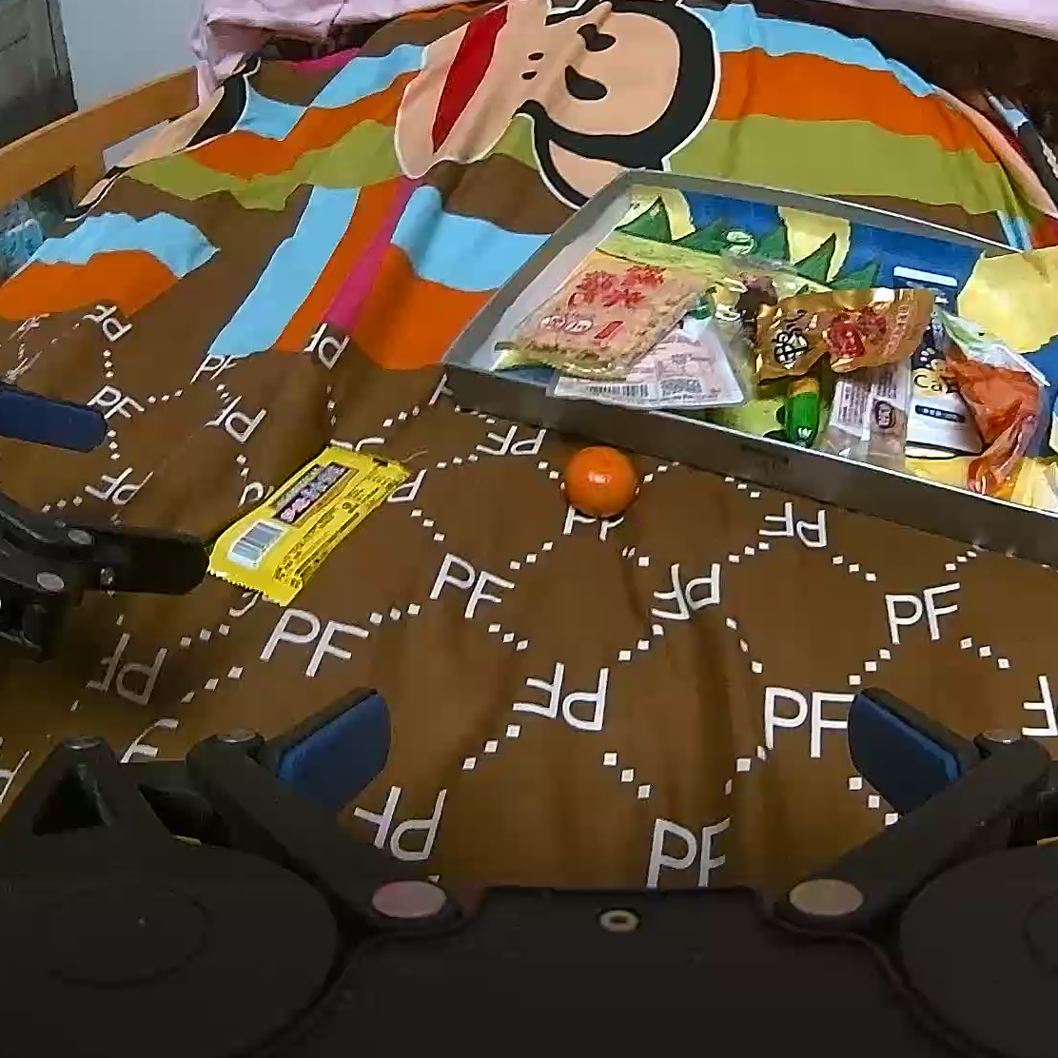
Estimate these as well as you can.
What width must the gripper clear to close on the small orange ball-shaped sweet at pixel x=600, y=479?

That'd be about 3.4 centimetres.

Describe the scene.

A robot gripper is over a bed with a colourful sheet that has a cartoon face and PF lettering. A round orange item and a yellow packet lie on the sheet, near a shallow tray of wrapped snacks and other items. Part of another gripper or arm is visible on the left.

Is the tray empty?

No, it has several packaged items in it.

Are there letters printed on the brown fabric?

Yes, white letters.

